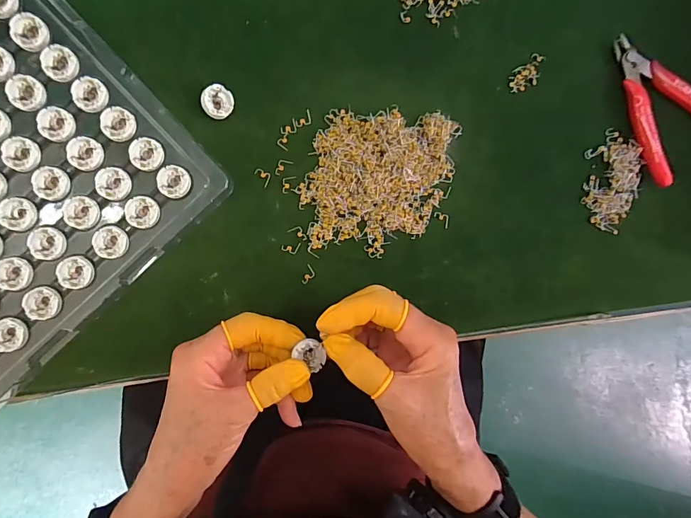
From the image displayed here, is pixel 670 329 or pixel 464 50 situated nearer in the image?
pixel 464 50

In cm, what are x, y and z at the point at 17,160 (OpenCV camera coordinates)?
(-22.9, -6.8, 26.3)

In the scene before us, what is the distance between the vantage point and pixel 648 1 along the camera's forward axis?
0.36 meters

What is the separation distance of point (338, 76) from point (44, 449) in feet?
3.66

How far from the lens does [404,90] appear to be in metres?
0.32

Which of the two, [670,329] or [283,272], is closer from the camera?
[283,272]

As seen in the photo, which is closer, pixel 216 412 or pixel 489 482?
pixel 216 412

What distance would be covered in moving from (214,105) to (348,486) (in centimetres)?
35.9

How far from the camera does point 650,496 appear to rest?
1199 mm

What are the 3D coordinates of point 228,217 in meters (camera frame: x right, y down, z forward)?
(-0.090, -0.032, 0.302)

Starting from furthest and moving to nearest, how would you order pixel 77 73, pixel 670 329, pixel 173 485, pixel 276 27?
1. pixel 670 329
2. pixel 276 27
3. pixel 77 73
4. pixel 173 485

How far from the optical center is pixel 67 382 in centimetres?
28.3

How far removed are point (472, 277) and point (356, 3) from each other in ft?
0.77

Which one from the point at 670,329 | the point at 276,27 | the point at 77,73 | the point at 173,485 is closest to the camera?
the point at 173,485

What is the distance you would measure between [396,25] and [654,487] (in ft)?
4.77

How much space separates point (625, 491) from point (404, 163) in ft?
4.49

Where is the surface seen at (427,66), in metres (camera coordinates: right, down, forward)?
(0.064, -0.153, 0.327)

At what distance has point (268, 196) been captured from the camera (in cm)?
30.7

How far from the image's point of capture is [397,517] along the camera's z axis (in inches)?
11.05

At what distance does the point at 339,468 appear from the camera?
0.39 m

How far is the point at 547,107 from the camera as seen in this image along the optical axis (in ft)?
1.14

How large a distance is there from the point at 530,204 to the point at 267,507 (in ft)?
1.16

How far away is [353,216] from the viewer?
1.038 ft
